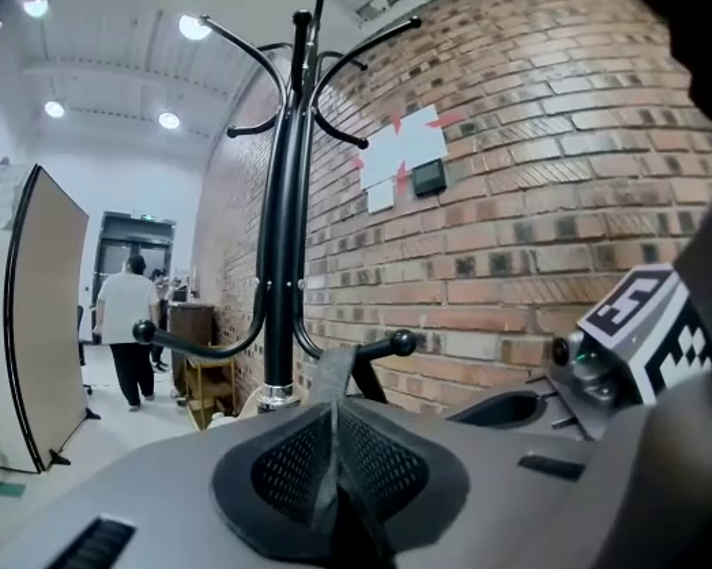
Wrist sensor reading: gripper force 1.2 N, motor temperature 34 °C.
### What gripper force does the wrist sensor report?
1.2 N

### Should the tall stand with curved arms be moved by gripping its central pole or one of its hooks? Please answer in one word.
Pole

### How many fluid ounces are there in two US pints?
There are 32 US fluid ounces in two US pints.

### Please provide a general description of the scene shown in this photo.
The photo shows an indoor space with a coat stand in front of a brick wall, on which some sheets of paper are fixed. In the background, a person is seen from behind near a doorway, with a partition panel to the left. Part of a device bearing black-and-white square patterns is visible on the right.

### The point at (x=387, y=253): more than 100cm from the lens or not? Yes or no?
no

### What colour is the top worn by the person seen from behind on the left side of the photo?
The person's top is white.

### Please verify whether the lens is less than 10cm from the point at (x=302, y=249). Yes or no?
no

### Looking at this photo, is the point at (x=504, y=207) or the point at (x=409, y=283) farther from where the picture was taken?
The point at (x=409, y=283) is deeper.

